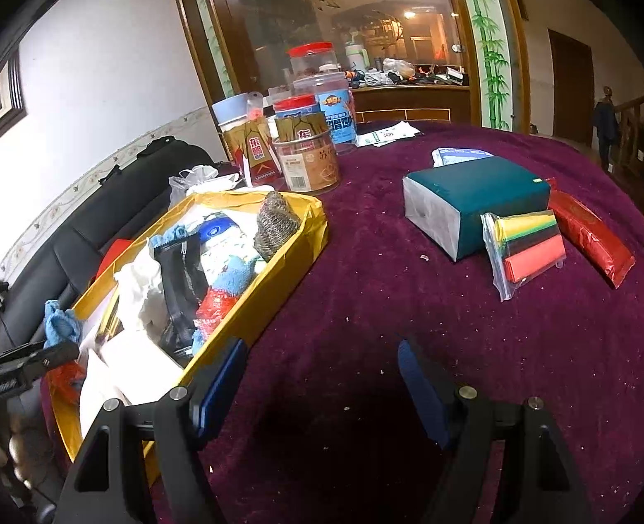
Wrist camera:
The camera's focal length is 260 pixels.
Which object, the spot at x=154, y=164 or the yellow box at x=262, y=284, has more distance to the camera?
the spot at x=154, y=164
Which object, the spot at x=462, y=116 or the teal box at x=477, y=193, has more distance to the camera?
the spot at x=462, y=116
Which object, the spot at x=348, y=59 or the purple tablecloth at x=366, y=292, has more distance to the camera?
the spot at x=348, y=59
Which object, the spot at x=386, y=396 or the spot at x=410, y=336, has more distance to the camera?
the spot at x=410, y=336
For this image, determine the depth of the spot at x=440, y=194.
18.8 centimetres
How far into the scene is the spot at x=138, y=301, counting from the camera?
17.2 centimetres
Any idea how far the purple tablecloth at x=366, y=292 is from the yellow box at x=262, y=284?
8.0 centimetres
Using depth, how far is the spot at x=440, y=194 from the teal box at x=477, y=193?
3.5 centimetres
